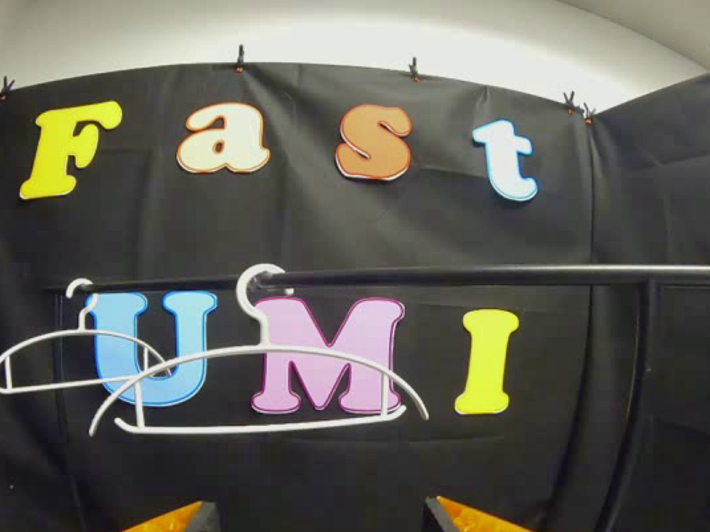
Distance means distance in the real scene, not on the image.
The vector from the spot at pixel column 230, row 5 to the spot at pixel column 348, row 442 has a length of 159.2 centimeters.
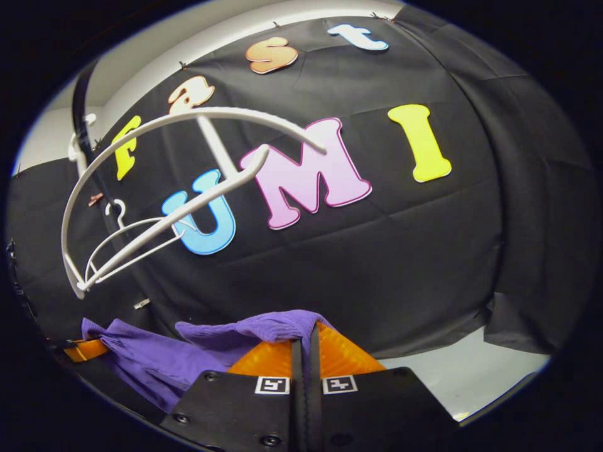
The vector from the spot at pixel column 157, row 170 to the spot at pixel column 231, row 139 has a length of 36.5 centimeters.
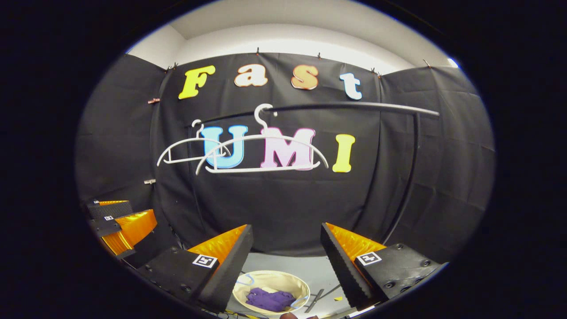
The vector from the spot at pixel column 315, row 190 to the spot at pixel column 293, row 235 has a length of 47.8 centimeters.
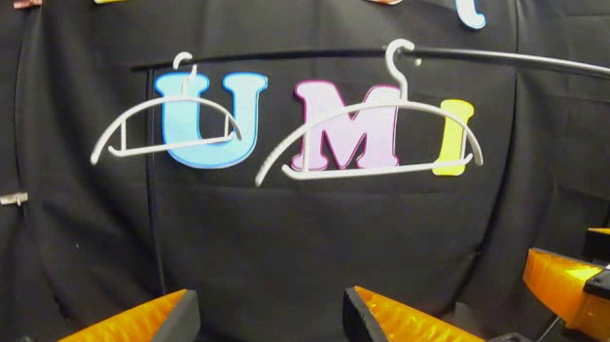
The vector from the spot at pixel column 353, row 224 to the black rail @ column 525, row 58 has a length of 78.6 centimeters.
